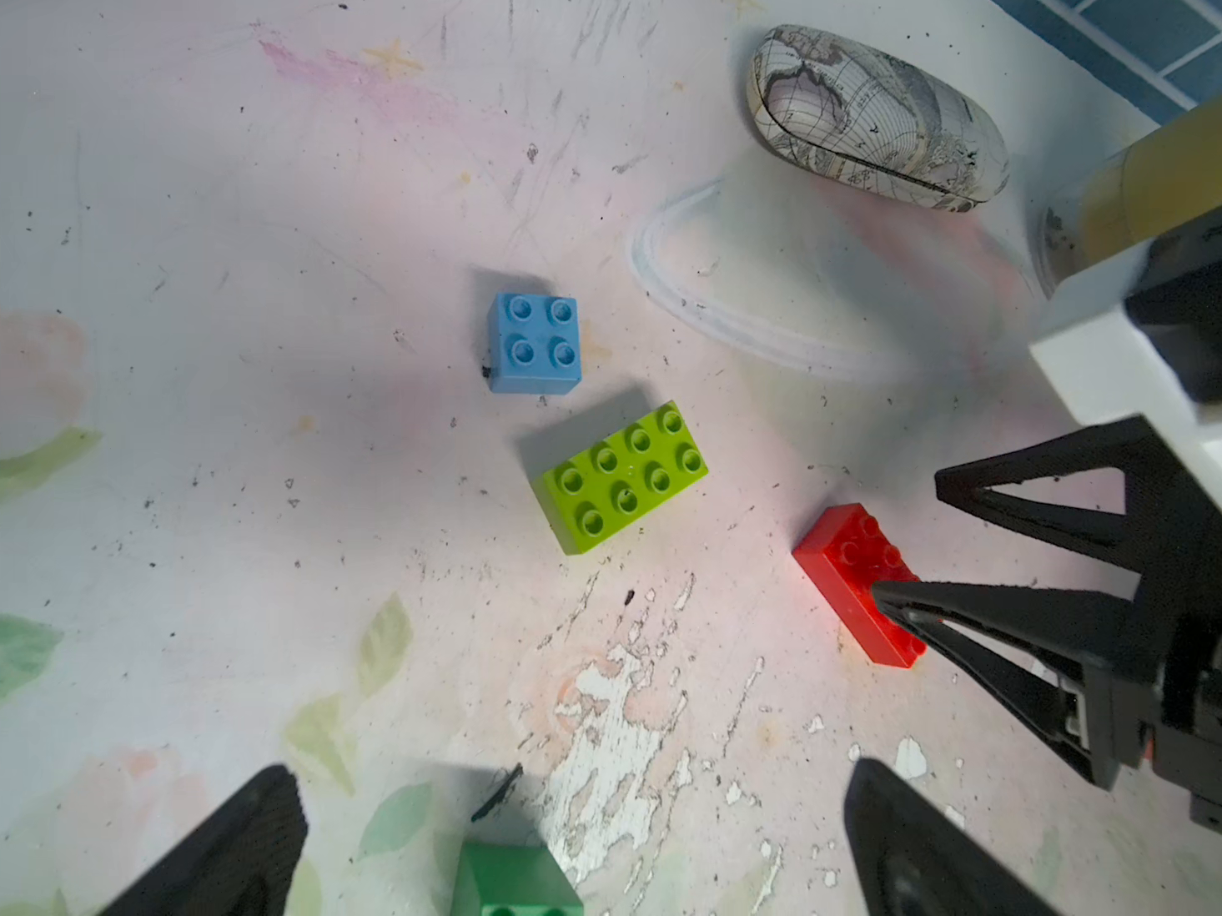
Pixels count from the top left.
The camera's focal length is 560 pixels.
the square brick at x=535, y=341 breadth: 3.3 cm.
